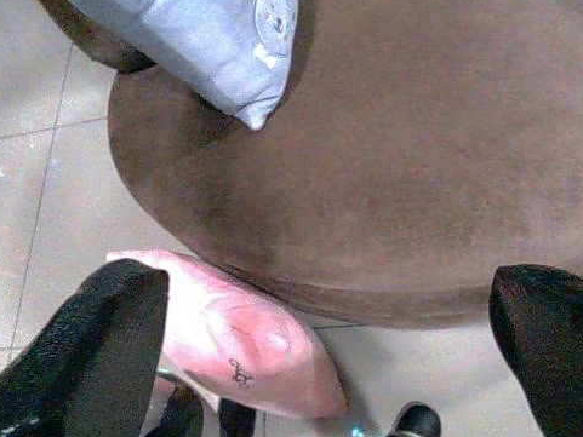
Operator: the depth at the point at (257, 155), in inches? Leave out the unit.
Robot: 20.7
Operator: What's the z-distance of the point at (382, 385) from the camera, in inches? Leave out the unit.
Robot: 29.9
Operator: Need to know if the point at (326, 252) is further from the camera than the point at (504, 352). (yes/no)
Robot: yes
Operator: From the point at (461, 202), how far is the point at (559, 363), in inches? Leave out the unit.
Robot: 15.4
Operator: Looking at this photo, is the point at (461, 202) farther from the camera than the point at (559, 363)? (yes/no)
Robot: yes
